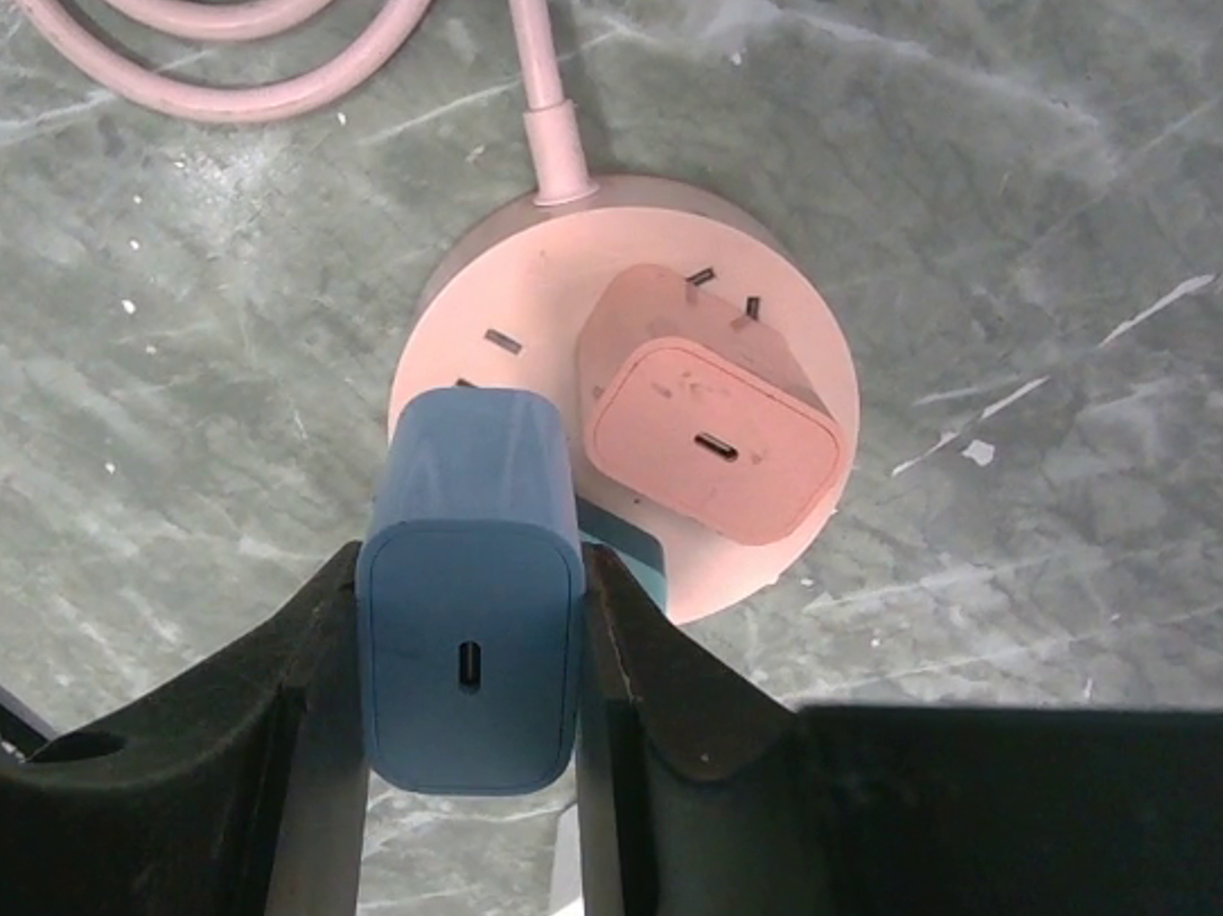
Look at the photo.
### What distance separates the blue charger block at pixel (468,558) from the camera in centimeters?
Roughly 11.7 centimeters

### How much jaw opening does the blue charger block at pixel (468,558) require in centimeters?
Roughly 2.7 centimeters

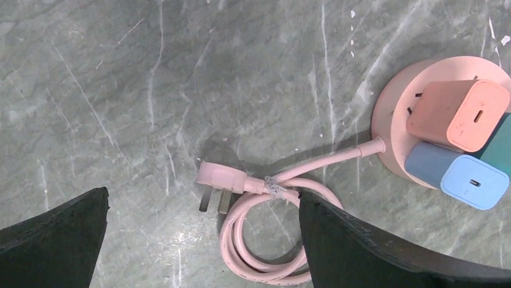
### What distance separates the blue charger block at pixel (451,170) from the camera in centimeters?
Roughly 20.5 centimeters

